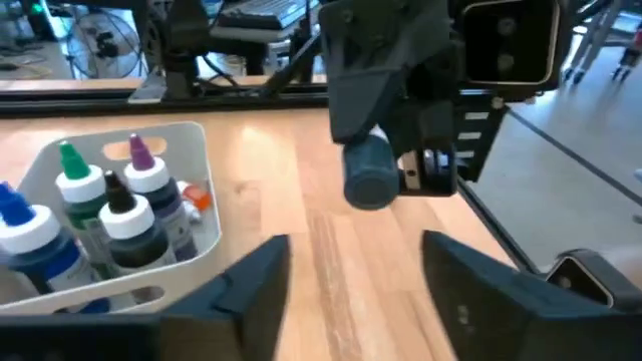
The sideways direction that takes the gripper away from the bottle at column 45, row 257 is right.
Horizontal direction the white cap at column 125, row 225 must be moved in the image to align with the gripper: right.
